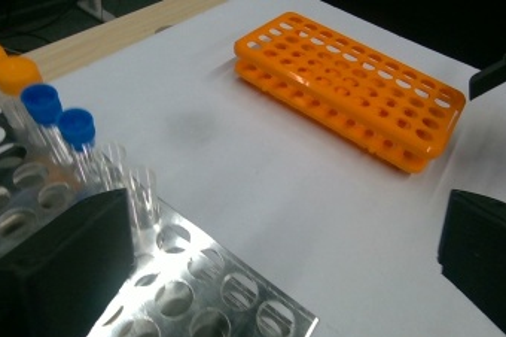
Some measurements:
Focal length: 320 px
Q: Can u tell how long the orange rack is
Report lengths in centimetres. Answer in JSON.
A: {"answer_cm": 23.9}
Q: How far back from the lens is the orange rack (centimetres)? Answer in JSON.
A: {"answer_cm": 32.2}
